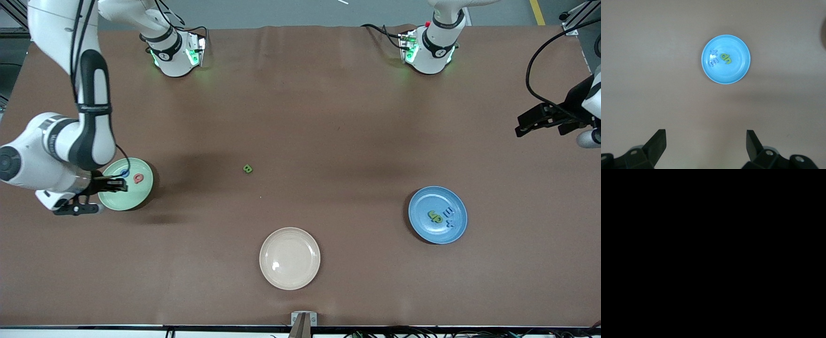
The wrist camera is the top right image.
Would moving the gripper 300 millimetres in its pointing direction leave it still before the blue plate at (738, 72)? Write 1 for yes and 0 for no.
=> 1
Give the horizontal offset in the image from the fingertips to the blue plate at (738, 72). A rough figure will do. Reply in plain English.
=> Centering the tool tip on the blue plate at (738, 72) calls for a sideways translation of 112 millimetres right.
I want to point straight at the blue plate at (738, 72). In my camera view, up or down? Reply in plain English.
=> For the fingers to point right at the blue plate at (738, 72), the wrist-cam view says move up.
